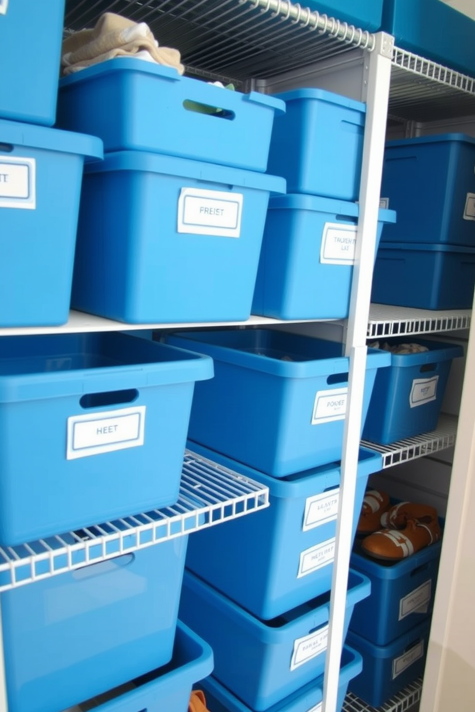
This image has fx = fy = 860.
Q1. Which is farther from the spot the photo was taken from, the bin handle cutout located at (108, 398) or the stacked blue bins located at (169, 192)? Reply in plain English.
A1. Measured from the camera, the farther of the bin handle cutout located at (108, 398) and the stacked blue bins located at (169, 192) is the bin handle cutout.

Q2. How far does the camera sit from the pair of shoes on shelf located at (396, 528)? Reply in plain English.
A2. The pair of shoes on shelf located at (396, 528) has a depth from the camera of 187.3 cm.

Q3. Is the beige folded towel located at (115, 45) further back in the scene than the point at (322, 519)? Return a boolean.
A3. false

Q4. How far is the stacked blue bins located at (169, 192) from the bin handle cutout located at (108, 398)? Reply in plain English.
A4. As the crow flies, the stacked blue bins located at (169, 192) to the bin handle cutout located at (108, 398) is 37.5 cm.

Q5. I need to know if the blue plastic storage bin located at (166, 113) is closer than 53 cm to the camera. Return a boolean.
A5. false

